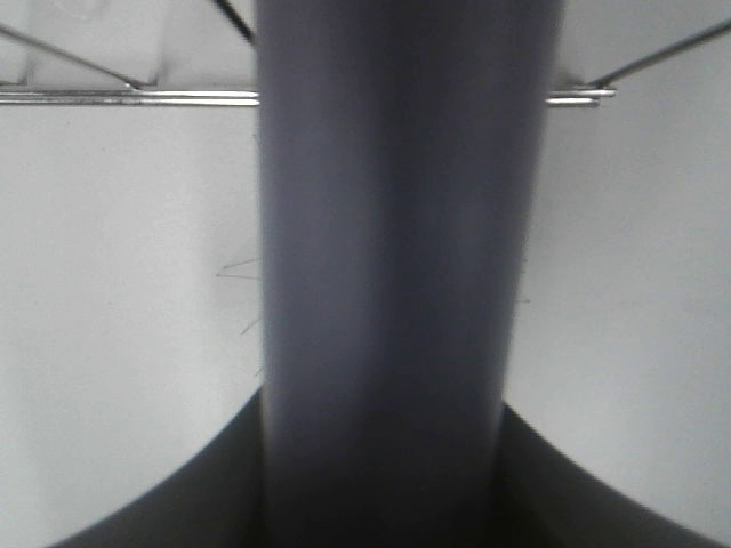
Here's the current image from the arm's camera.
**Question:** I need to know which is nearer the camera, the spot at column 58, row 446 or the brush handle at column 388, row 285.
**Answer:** brush handle at column 388, row 285

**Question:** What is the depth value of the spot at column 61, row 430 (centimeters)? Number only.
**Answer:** 15.5

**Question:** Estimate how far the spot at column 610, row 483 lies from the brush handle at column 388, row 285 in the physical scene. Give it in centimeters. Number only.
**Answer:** 12.2

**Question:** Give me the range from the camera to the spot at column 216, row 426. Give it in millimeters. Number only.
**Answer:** 153

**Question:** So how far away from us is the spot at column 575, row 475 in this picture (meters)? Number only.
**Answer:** 0.078

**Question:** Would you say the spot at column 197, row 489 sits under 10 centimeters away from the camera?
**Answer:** yes

